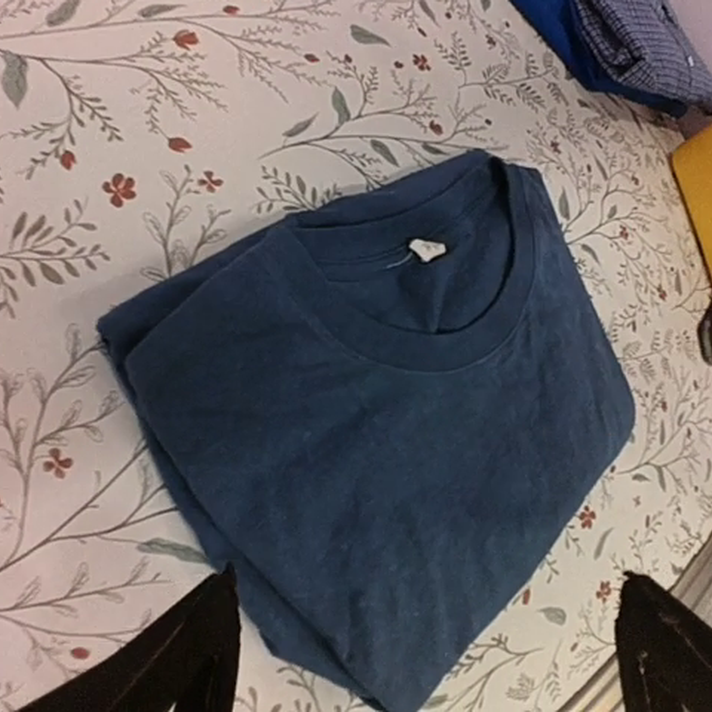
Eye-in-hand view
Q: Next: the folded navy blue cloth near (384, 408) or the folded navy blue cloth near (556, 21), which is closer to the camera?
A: The folded navy blue cloth near (384, 408).
